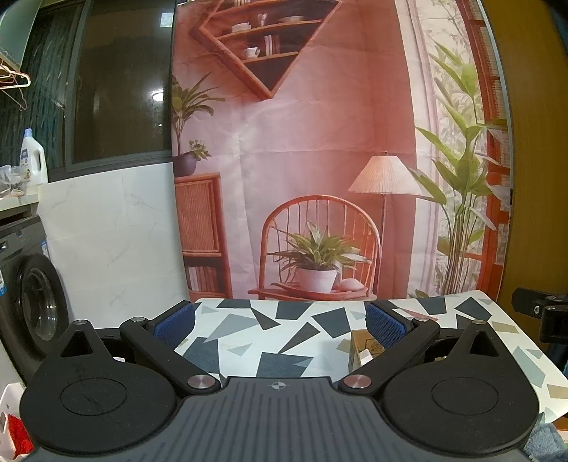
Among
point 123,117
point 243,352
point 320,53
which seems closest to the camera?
point 243,352

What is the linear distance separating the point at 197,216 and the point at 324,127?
1.716 feet

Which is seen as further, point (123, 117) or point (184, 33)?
point (123, 117)

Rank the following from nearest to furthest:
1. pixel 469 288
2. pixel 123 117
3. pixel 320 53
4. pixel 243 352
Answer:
pixel 243 352 < pixel 320 53 < pixel 469 288 < pixel 123 117

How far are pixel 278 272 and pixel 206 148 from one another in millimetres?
487

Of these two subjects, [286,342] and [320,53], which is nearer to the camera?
[286,342]

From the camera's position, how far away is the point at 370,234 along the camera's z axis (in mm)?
797

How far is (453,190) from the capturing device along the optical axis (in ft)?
2.264

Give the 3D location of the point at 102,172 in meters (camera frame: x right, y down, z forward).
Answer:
(-0.868, -0.327, 1.065)

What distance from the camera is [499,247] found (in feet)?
2.203

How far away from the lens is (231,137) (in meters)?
0.805

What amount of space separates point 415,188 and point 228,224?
0.617 metres

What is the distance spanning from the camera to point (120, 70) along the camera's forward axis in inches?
38.24

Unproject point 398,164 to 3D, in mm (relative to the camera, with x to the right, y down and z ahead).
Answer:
(354, -220, 713)

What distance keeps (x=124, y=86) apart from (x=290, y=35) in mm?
892

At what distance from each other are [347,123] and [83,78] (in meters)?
1.356

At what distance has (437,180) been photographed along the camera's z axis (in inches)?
27.39

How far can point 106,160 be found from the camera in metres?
1.063

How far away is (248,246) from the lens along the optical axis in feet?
2.953

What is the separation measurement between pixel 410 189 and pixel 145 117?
1.202m

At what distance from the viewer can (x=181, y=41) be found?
29.05 inches

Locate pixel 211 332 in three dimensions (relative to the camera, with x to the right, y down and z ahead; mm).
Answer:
(-175, 243, 644)

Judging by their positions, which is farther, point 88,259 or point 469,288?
point 88,259
